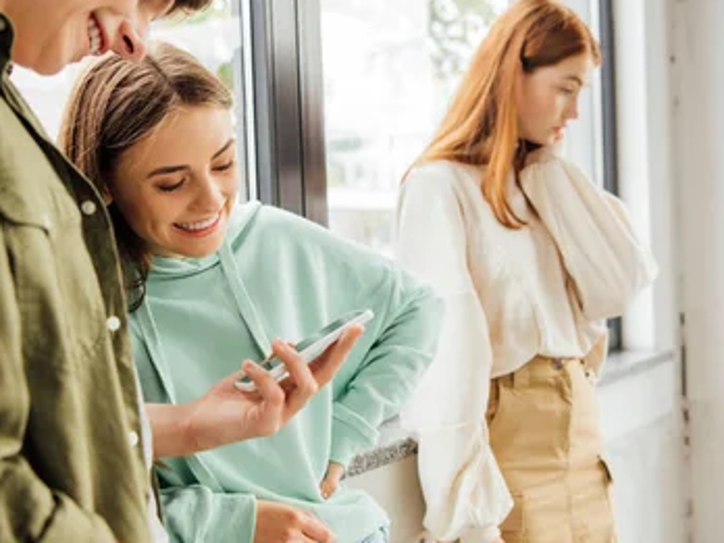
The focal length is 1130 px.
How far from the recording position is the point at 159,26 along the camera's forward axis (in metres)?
1.82

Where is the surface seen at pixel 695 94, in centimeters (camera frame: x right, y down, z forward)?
(96, -51, 324)

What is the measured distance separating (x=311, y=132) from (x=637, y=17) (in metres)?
1.47

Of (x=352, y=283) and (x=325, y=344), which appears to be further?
(x=352, y=283)

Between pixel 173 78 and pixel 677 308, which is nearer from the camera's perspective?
pixel 173 78

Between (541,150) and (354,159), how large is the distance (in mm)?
392

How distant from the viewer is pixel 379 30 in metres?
2.33

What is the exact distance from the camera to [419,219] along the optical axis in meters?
1.91

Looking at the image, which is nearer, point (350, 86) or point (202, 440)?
point (202, 440)

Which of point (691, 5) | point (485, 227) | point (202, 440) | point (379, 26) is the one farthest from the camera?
point (691, 5)

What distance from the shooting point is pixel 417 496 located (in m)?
2.01

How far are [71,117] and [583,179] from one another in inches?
42.5

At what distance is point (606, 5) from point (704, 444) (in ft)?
4.27

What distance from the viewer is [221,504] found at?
1.19 m

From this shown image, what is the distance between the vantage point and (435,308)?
1.49 metres

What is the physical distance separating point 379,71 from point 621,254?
25.6 inches

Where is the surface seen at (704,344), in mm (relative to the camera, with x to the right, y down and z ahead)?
(1003, 213, 3262)

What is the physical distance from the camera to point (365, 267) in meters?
1.42

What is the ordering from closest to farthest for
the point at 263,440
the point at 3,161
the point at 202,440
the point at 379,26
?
the point at 3,161 < the point at 202,440 < the point at 263,440 < the point at 379,26

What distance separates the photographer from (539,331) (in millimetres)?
1943

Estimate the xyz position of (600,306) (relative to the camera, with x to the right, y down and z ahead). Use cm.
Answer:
(43, 6, 203)

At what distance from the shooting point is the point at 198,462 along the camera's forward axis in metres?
1.24

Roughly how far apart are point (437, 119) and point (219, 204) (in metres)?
1.42
